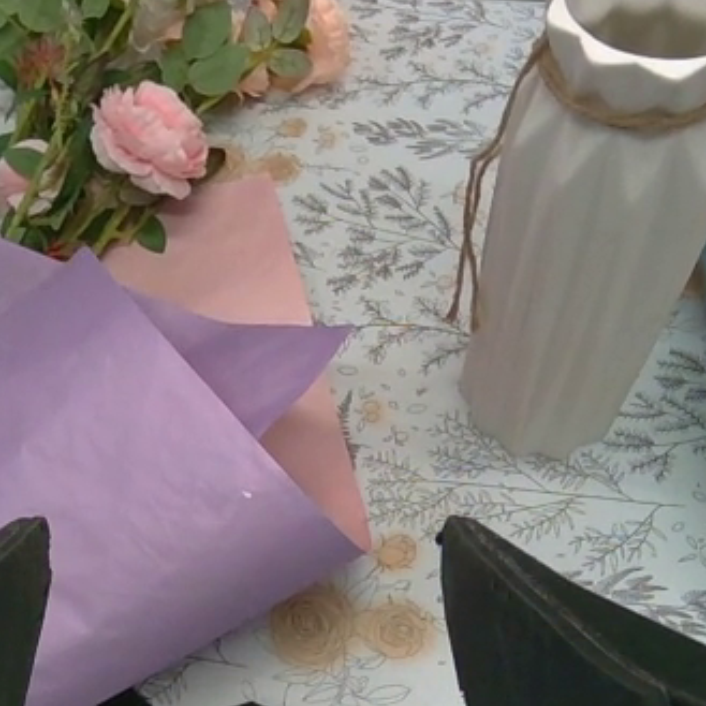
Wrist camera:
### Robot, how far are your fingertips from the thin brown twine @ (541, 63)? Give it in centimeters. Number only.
20.3

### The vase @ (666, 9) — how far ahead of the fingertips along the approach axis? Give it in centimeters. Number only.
19.9

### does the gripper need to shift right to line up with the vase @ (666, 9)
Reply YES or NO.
YES

